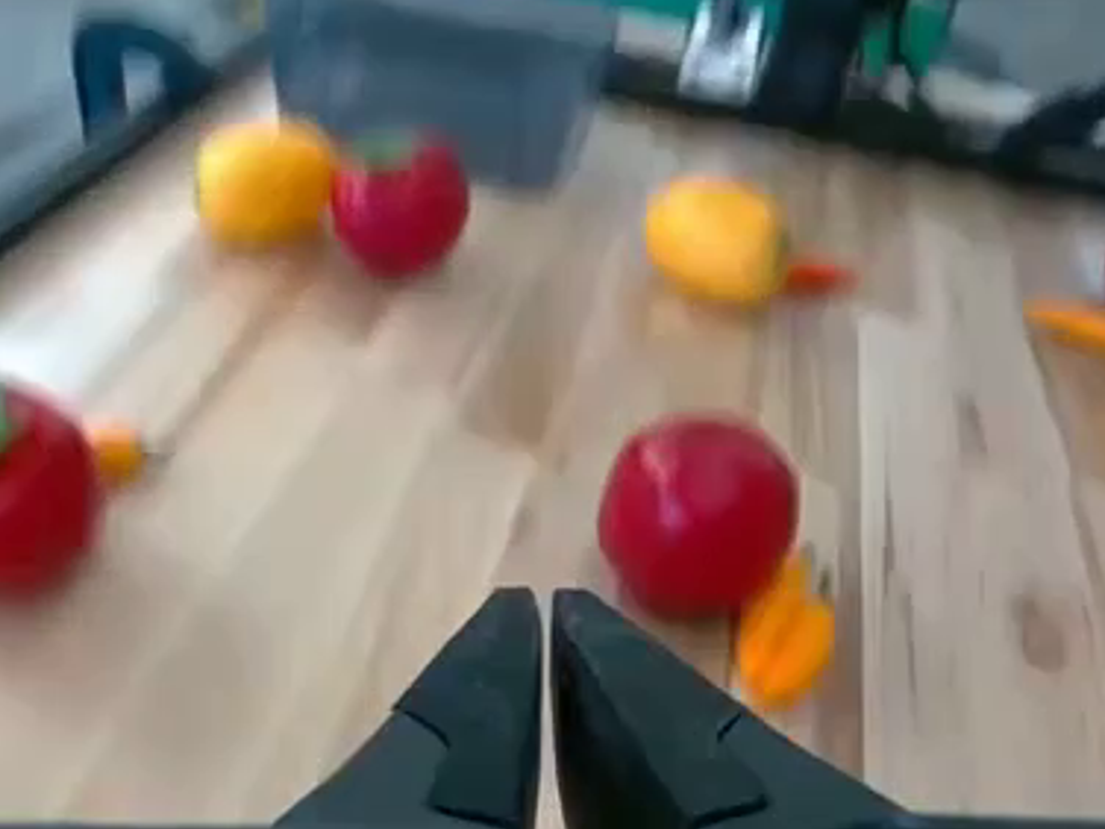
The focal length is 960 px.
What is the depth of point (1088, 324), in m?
0.488
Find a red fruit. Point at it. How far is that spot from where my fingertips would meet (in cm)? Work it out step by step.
Where the fingertips would meet: pixel (553, 639), depth ≈ 11.0 cm
Red fruit: pixel (697, 524), depth ≈ 30.6 cm
Forward = object depth - fingertip depth = 30.6 - 11.0 = 19.6 cm
Right of the fingertips ≈ 6.5 cm
Down from the fingertips ≈ -0.2 cm
Distance = √(forward² + right² + down²) = √(19.6² + 6.5² + (-0.2)²) = 20.7 cm
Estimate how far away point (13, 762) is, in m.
0.274
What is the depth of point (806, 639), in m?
0.319
